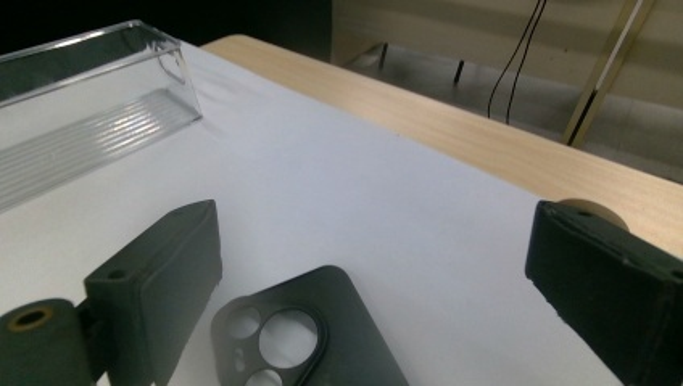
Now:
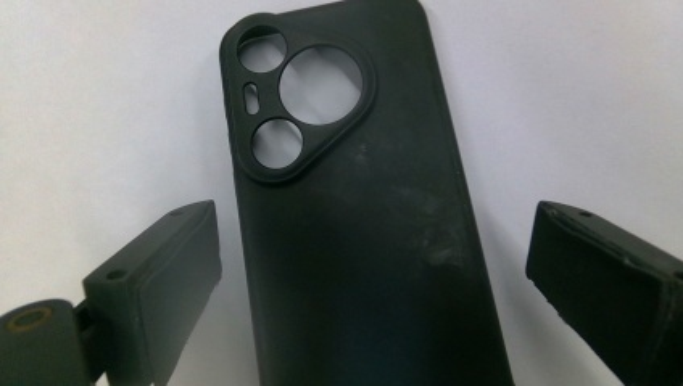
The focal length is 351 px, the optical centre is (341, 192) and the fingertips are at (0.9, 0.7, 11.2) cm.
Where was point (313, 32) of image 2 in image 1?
[276, 302]
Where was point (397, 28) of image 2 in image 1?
[332, 288]
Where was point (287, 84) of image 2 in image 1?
[263, 342]
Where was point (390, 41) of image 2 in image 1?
[330, 296]
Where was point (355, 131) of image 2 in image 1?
[319, 365]
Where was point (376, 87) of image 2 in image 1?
[327, 329]
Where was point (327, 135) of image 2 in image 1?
[300, 374]
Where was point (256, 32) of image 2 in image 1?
[237, 310]
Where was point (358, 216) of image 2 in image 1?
out of view
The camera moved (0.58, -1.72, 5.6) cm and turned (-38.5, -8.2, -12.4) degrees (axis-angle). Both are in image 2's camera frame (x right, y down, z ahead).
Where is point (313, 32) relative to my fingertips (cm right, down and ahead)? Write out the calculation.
Match in image 1: (276, 302)
Lens distortion: small
Without the rotation = (276, 302) rotated by (38.5, 8.2, 12.4) degrees = (332, 47)
Disparity in x = 332 - 313 = 19 px
Pixels from centre = 332 - 341 = -9 px
Depth = (focal length * move right - pixels from centre * move ahead) / disparity = (351 * 0.58 - (-9) * 5.6) / 19 = (203.58 - (-50.4)) / 19 = 253.98 / 19 = 13.4 cm
Right of the camera = (x - centre x) * depth / focal length = (313 - 341) * 13.4 / 351 = -1.1 cm
Down from the camera = (y - centre y) * depth / focal length = (32 - 192) * 13.4 / 351 = -6.1 cm
Offset = (right, down, depth) - fingertips = (-1.1, -6.1, 13.4) - (0.9, 0.7, 11.2) = (-2.0, -6.8, 2.2) cm
If I closed now, would that point be between the fingertips? no
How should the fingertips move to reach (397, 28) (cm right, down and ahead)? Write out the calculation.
Match in image 1: (332, 288)
Lens distortion: small, but the parallax is too slight for a reliable depth
Depth by eye ≈ 12.2 cm
Right of the camera = (x - centre x) * depth / focal length = (397 - 341) * 12.2 / 351 = 1.9 cm
Down from the camera = (y - centre y) * depth / focal length = (28 - 192) * 12.2 / 351 = -5.7 cm
Offset = (right, down, depth) - fingertips = (1.9, -5.7, 12.2) - (0.9, 0.7, 11.2) = (1.0, -6.4, 1.0) cm
If I closed now, would that point be between the fingertips? no
